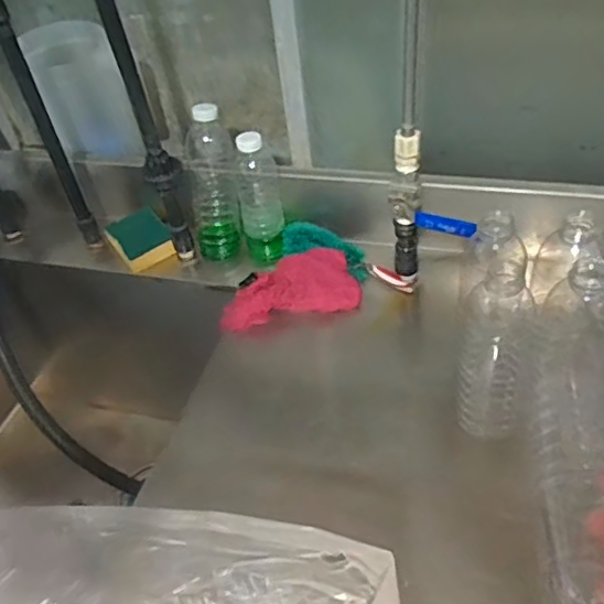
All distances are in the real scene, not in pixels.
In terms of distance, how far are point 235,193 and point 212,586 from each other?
56.3 centimetres

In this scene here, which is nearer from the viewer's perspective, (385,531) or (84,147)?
(385,531)

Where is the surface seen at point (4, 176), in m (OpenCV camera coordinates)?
(-0.476, -0.200, 1.026)

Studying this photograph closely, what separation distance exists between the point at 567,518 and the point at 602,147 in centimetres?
53.6

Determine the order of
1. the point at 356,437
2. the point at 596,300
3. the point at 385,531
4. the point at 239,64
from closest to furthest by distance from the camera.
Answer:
the point at 596,300 → the point at 385,531 → the point at 356,437 → the point at 239,64

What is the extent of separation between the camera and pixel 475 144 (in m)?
0.84

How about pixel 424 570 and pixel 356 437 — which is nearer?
pixel 424 570

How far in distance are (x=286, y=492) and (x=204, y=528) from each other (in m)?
0.21

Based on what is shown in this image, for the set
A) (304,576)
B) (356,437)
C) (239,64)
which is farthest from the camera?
(239,64)

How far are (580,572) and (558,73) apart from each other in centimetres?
75.0

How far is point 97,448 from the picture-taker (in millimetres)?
1152

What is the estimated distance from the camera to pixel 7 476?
1.11 m

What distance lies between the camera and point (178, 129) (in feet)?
3.35

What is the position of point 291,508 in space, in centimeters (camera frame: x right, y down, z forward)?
(-1.0, 19.7, 61.0)

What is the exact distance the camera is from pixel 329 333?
75.6 centimetres

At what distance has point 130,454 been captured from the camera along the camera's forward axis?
45.43 inches

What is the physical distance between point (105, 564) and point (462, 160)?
657mm

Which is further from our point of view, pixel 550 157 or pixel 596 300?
pixel 550 157

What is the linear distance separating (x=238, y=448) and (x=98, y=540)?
9.48 inches

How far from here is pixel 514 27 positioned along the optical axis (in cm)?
89.6

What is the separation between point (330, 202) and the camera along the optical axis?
2.870 feet

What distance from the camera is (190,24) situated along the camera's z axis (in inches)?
35.55

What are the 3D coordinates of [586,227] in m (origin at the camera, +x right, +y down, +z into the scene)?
(0.243, -0.063, 0.546)
